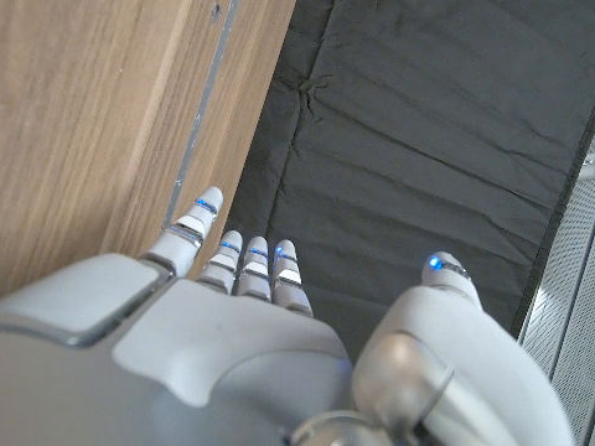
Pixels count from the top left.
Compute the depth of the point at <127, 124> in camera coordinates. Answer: Roughly 0.179m from the viewpoint.
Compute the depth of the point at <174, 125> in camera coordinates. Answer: Roughly 0.236m from the viewpoint.
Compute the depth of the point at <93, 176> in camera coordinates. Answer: Roughly 0.163m from the viewpoint.
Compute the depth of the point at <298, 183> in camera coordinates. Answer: Roughly 0.635m from the viewpoint.
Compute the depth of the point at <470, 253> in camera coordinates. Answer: Roughly 0.712m from the viewpoint.
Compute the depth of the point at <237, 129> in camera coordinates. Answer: Roughly 0.416m from the viewpoint.
